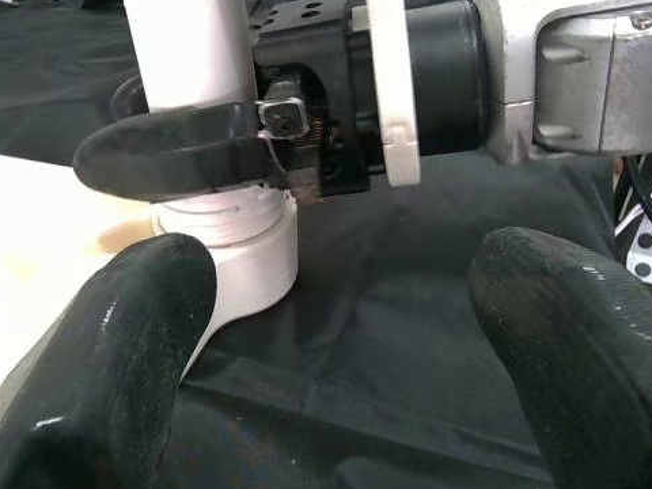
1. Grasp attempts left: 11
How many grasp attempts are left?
There are 11 grasp attempts left.
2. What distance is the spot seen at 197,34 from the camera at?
14.2 cm.
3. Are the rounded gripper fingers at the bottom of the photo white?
No, the fingers at the bottom of the photo are black.
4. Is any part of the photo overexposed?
Yes, the area at the left edge is so bright that it is washed out.
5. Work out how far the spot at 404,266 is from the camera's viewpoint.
Close to 23.1 cm.
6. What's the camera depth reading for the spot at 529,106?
15.0 cm or so.
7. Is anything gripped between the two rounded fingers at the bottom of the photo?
No, those two fingers are spread apart with nothing gripped between them.
